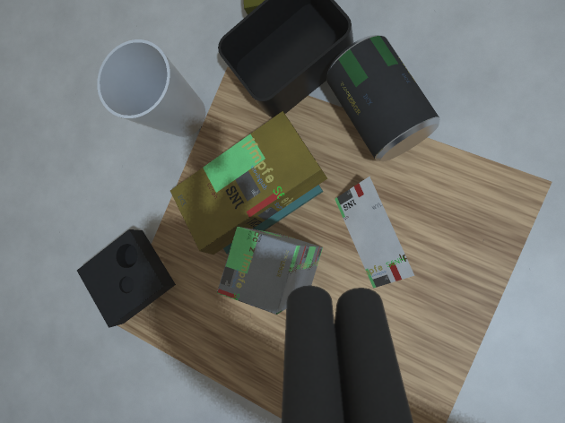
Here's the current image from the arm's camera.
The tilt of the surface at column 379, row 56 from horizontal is 23°.
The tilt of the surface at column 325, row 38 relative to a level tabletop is 0°.
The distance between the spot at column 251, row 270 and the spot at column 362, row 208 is 16.2 cm.
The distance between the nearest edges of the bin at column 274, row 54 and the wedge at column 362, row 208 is 11.8 cm.
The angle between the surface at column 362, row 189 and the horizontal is 45°.
